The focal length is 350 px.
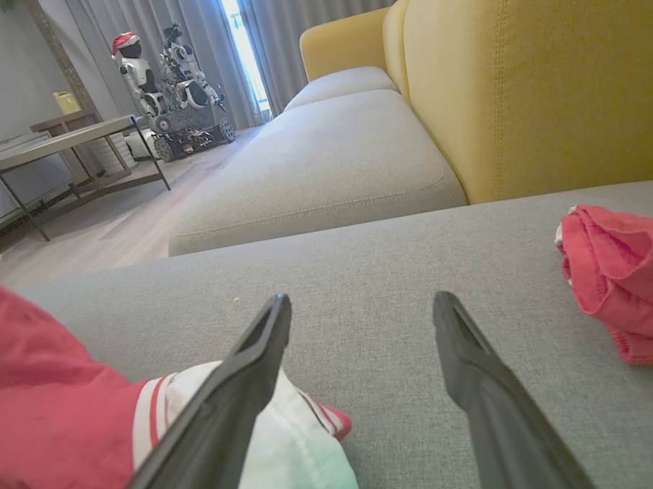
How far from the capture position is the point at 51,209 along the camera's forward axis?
252.8 centimetres

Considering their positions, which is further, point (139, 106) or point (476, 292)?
point (139, 106)

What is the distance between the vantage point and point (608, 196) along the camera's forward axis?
0.365 meters

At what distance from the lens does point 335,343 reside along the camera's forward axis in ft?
0.814

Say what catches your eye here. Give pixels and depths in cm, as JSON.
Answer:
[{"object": "yellow backrest", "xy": [542, 82], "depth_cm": 44.4}, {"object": "garment", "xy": [6, 391], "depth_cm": 21.5}]

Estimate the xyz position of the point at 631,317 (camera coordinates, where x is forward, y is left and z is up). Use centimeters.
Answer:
(15.8, -15.1, -3.6)

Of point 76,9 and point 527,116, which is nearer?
point 527,116

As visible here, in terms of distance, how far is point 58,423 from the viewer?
0.597ft

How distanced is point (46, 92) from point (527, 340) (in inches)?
152.57

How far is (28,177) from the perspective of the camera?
2.346 meters

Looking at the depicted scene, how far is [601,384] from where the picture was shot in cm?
17.1

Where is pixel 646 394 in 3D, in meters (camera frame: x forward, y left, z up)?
(0.159, -0.166, -0.077)

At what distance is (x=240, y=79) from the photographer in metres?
3.608

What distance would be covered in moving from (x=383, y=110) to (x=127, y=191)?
2.232 metres

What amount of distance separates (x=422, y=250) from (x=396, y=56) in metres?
1.601

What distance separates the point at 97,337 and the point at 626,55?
2.204ft

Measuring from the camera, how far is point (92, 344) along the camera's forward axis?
0.336 metres
